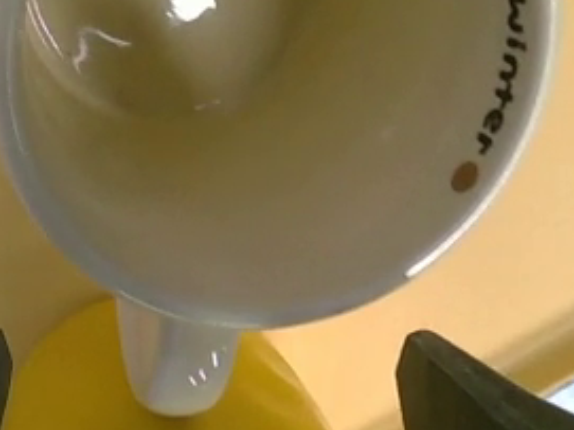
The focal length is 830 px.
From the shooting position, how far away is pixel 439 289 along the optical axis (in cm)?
25.5

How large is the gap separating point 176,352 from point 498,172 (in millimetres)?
60

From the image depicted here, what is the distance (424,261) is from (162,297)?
0.041 metres

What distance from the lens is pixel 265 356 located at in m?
0.206

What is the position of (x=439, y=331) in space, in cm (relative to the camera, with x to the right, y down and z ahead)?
(4.7, 3.7, 26.2)

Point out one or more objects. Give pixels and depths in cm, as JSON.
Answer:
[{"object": "cream cup", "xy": [272, 20], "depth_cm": 20.4}]

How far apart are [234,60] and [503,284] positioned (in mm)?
115

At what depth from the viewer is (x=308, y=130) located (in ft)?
0.540

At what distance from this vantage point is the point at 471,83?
0.133 metres

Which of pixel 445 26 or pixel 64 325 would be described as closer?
pixel 445 26

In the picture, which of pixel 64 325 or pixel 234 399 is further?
pixel 64 325

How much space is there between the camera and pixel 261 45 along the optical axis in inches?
8.09

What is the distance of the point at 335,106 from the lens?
0.539ft

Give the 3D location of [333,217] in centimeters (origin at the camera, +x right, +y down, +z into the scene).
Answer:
(0.8, 0.0, 13.9)

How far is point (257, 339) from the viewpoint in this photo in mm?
219

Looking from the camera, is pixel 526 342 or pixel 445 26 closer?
pixel 445 26

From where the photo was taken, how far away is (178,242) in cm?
12.9

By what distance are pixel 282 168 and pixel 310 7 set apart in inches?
2.34
